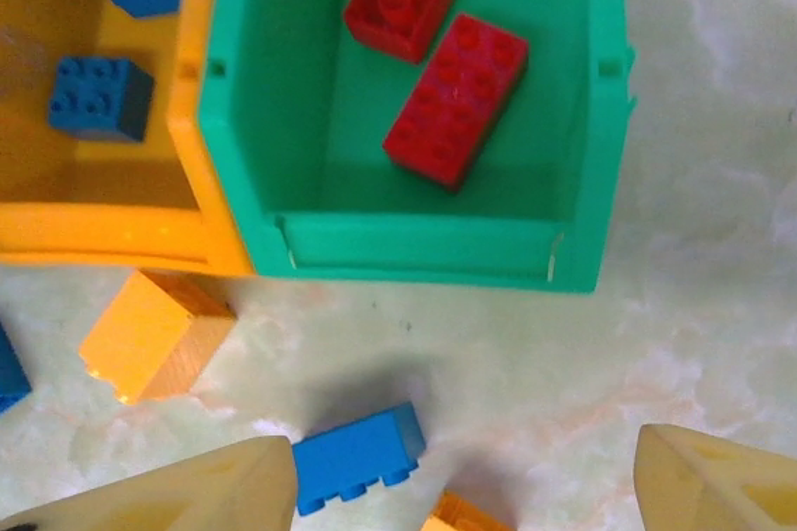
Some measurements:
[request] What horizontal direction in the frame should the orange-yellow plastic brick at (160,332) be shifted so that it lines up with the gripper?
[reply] right
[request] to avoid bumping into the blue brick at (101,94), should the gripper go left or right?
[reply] right
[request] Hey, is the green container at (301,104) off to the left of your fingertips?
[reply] yes
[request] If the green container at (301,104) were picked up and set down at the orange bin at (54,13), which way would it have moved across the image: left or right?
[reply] left
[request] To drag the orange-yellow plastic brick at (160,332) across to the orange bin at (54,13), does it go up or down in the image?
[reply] up
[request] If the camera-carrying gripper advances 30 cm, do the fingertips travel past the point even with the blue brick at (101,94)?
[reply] yes
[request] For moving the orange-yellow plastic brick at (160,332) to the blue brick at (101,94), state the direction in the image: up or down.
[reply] up
